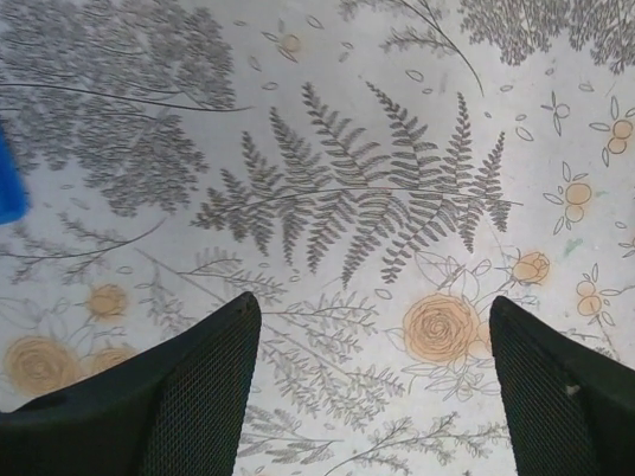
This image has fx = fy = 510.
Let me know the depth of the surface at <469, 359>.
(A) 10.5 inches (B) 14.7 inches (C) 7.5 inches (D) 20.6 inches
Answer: A
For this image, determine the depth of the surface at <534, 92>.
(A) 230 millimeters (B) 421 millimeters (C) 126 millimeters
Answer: A
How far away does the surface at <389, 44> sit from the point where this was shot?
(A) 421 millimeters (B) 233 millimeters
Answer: B
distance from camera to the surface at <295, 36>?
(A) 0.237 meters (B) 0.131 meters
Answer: A
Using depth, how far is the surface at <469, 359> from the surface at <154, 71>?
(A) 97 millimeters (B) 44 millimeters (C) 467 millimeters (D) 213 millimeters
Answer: D
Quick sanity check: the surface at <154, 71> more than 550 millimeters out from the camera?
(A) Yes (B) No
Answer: B
